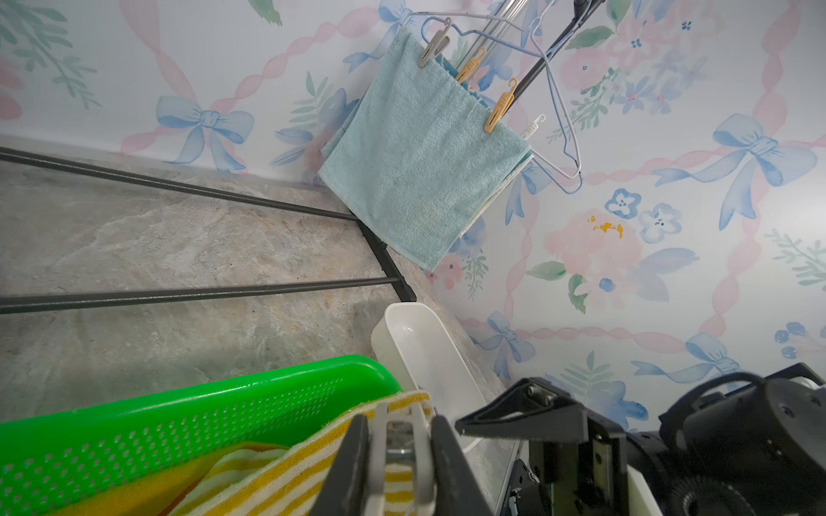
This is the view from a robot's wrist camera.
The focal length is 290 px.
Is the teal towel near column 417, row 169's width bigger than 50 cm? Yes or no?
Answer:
No.
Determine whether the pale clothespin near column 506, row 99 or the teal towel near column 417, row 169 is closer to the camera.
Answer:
Looks like the pale clothespin.
